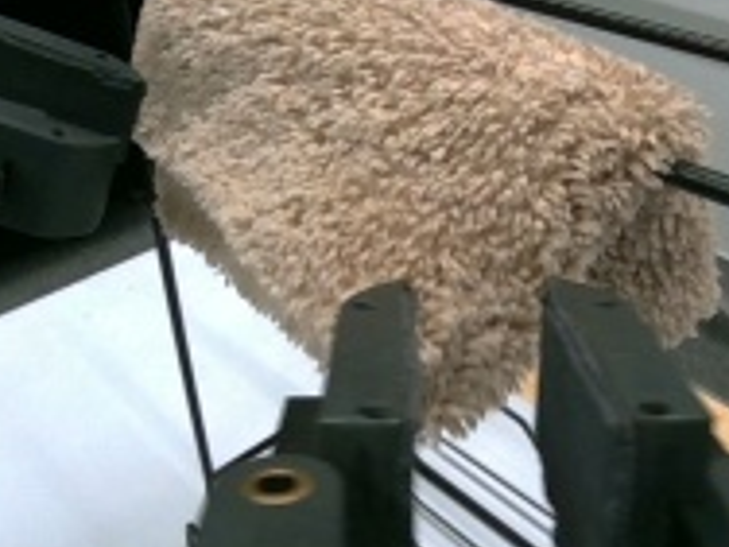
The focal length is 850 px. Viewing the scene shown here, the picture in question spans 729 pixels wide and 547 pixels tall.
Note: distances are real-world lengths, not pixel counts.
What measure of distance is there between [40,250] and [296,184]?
1.774 metres

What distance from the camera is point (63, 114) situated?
19.5 centimetres

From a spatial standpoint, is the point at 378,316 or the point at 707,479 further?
the point at 378,316

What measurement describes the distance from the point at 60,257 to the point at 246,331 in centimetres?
137.9

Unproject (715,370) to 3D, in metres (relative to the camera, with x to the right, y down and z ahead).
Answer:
(0.585, 0.162, 1.373)

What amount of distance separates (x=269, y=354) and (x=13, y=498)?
15.6 cm

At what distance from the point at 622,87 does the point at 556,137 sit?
0.047ft

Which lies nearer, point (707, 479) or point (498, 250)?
point (707, 479)

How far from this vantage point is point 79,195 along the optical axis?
0.580 ft

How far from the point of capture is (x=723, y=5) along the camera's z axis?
1310 millimetres

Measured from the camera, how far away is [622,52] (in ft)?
4.873

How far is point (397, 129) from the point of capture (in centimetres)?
15.3

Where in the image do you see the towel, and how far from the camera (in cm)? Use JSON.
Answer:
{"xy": [401, 122], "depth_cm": 15.3}

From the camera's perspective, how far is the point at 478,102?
0.147 meters

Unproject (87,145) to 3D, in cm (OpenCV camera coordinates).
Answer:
(-5.5, -2.6, 17.2)

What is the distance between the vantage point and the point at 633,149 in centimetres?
13.6

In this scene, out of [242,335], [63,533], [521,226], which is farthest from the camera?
[242,335]

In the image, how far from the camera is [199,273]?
573 millimetres
